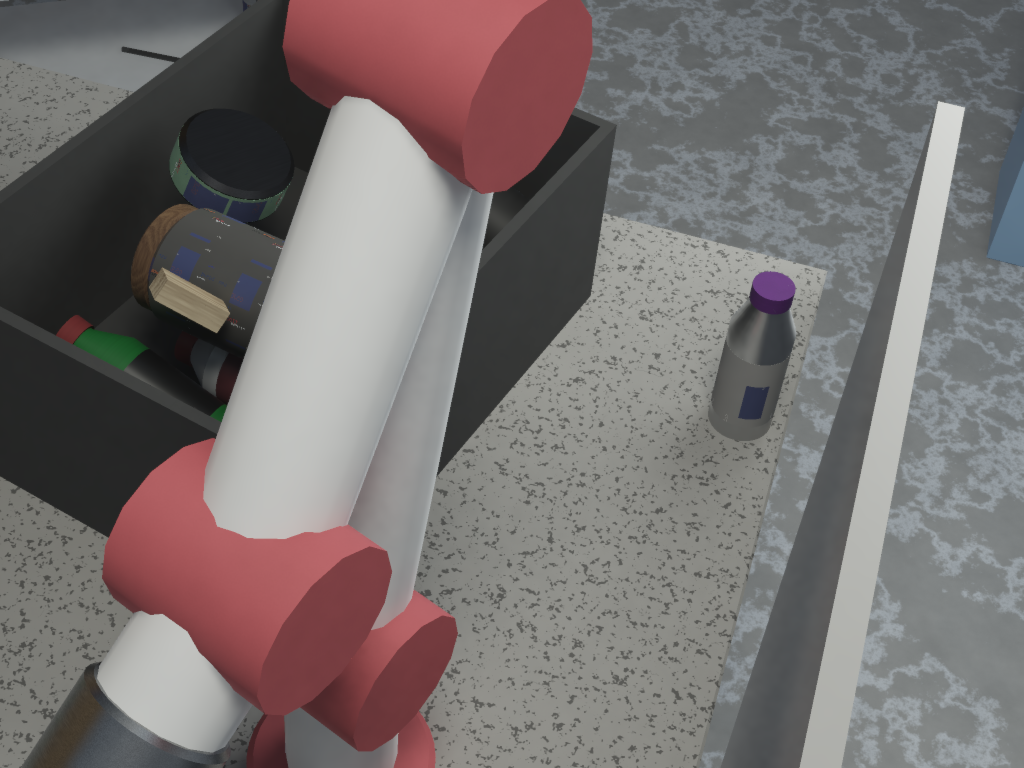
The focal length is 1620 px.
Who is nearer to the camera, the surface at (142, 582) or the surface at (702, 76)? The surface at (142, 582).
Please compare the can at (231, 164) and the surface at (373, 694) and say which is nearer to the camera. The surface at (373, 694).
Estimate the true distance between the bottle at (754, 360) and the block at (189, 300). Around 15.4 inches.
